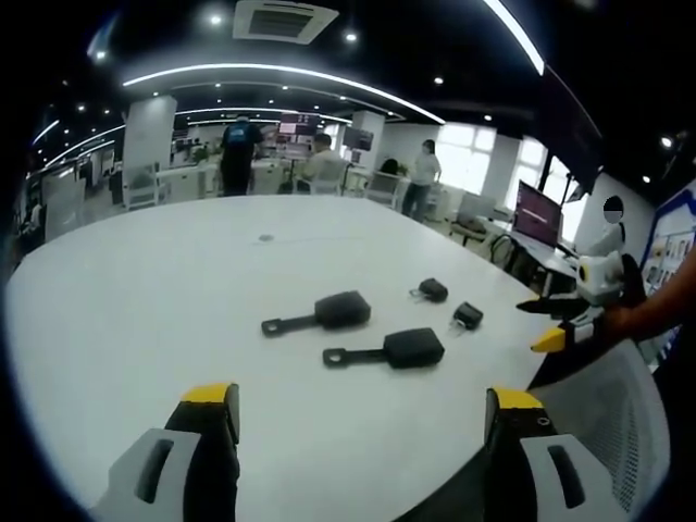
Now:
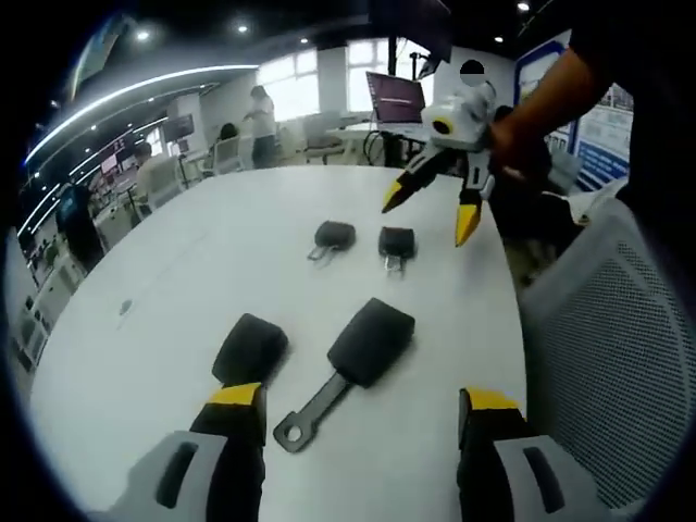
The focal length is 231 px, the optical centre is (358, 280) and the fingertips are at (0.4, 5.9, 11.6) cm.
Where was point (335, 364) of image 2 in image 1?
[386, 343]
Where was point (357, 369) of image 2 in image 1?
[395, 354]
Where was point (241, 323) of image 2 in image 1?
[350, 293]
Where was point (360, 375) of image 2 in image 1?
[394, 359]
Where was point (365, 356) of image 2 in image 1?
[404, 352]
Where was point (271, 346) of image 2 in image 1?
[359, 312]
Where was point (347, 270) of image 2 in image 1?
[427, 312]
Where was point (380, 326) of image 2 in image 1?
[423, 343]
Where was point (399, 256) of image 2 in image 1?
[464, 323]
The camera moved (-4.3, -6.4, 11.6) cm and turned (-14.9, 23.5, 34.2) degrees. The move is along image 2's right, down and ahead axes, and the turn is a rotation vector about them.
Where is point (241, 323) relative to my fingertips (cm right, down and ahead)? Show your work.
Same point in image 1: (350, 293)
Lens distortion: too large to triangulate
Estimated depth ≈ 20.7 cm
Right of the camera ≈ -11.6 cm
Down from the camera ≈ 4.3 cm
Offset = (right, down, depth) − fingertips = (-11.6, 4.3, 20.7) − (0.4, 5.9, 11.6) = (-12.0, -1.6, 9.1) cm
Is that point where the fingertips would close? no
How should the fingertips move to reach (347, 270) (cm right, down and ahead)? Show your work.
Same point in image 1: (427, 312)
Lens distortion: small
Without the rotation = (427, 312) rotated by (14.9, -23.5, -34.2) degrees = (324, 238)
Parallax in y = 238 − 270 = -32 px
Pixels from centre = 238 − 280 = -42 px
Depth = (focal length × move down − pixels from centre × move ahead) ÷ parallax = (231 × (-6.4) − (-42) × 11.6) ÷ (-32) = (-1478.4 − (-487.2)) ÷ (-32) = -991.2 ÷ (-32) = 31.0 cm
Right of the camera = (x − centre x) × depth ÷ focal length = (347 − 358) × 31.0 ÷ 231 = -1.5 cm
Down from the camera = (y − centre y) × depth ÷ focal length = (270 − 280) × 31.0 ÷ 231 = -1.3 cm
Offset = (right, down, depth) − fingertips = (-1.5, -1.3, 31.0) − (0.4, 5.9, 11.6) = (-1.9, -7.2, 19.4) cm
Is that point where the fingertips would close? no
